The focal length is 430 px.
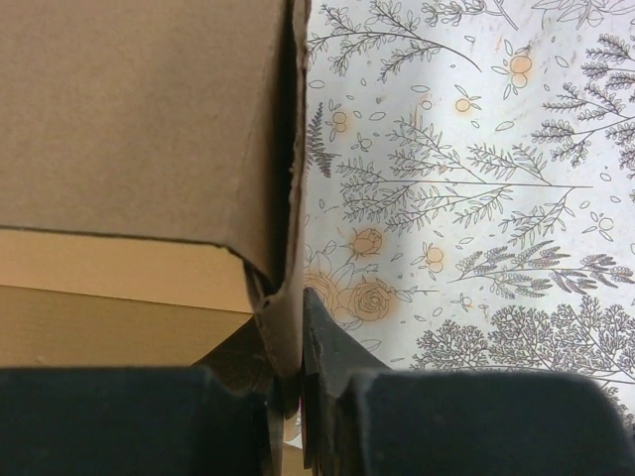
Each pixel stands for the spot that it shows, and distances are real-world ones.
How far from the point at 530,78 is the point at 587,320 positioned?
0.16 metres

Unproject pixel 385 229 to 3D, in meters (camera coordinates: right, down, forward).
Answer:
(0.044, -0.006, 0.287)

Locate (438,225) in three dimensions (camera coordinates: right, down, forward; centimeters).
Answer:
(7.8, -0.8, 28.4)

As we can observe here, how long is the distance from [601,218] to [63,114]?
30.5 centimetres

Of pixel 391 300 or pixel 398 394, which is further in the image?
pixel 391 300

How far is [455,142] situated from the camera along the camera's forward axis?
28.1 cm

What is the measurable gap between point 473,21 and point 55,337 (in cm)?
31.6

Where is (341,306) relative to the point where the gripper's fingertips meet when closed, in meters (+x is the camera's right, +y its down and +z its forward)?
(0.025, 0.027, 0.143)

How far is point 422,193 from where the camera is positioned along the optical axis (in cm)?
28.4

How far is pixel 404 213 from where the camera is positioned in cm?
28.5

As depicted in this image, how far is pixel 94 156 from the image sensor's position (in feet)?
0.19

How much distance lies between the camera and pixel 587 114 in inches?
10.80

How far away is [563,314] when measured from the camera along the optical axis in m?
0.28

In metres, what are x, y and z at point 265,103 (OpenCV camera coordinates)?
(-0.008, -0.021, 0.067)

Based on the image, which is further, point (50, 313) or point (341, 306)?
point (341, 306)

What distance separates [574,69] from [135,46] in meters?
0.29

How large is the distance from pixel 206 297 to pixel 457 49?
21.9 centimetres

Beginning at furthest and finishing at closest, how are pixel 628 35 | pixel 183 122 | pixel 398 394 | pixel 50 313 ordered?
1. pixel 628 35
2. pixel 50 313
3. pixel 183 122
4. pixel 398 394

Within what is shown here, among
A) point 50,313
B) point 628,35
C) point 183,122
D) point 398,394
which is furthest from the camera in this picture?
point 628,35

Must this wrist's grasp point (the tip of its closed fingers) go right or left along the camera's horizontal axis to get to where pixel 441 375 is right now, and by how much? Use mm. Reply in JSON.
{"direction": "right", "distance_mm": 18}

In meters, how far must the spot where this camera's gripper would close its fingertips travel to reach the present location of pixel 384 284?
0.15

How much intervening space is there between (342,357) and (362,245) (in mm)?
206

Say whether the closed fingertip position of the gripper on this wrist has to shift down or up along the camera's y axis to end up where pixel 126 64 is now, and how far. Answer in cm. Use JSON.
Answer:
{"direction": "up", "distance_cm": 4.7}

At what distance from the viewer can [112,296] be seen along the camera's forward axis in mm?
237

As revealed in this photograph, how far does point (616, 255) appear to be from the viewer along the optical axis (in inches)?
10.91

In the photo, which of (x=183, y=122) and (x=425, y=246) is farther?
(x=425, y=246)

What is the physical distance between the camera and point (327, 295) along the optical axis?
29.2 centimetres
